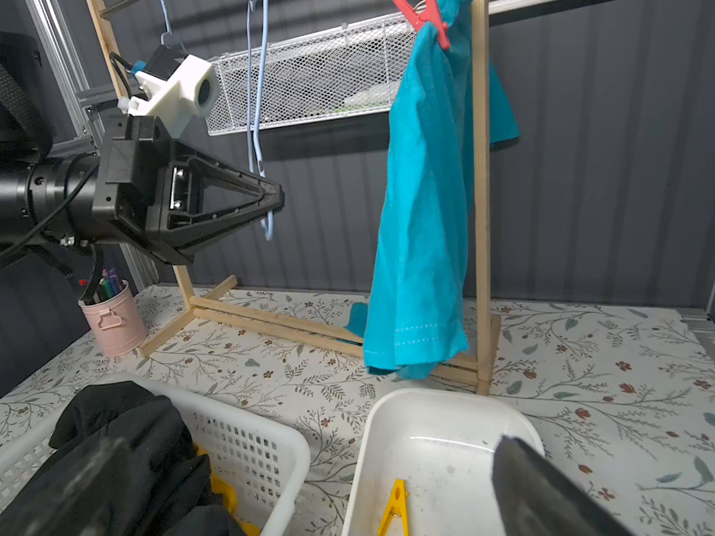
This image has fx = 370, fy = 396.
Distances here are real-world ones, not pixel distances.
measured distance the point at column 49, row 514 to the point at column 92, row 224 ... 20.6 centimeters
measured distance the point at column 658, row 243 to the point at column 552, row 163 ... 20.1 centimeters
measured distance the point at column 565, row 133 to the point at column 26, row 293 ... 104.2 centimeters
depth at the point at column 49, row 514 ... 6.5 centimeters
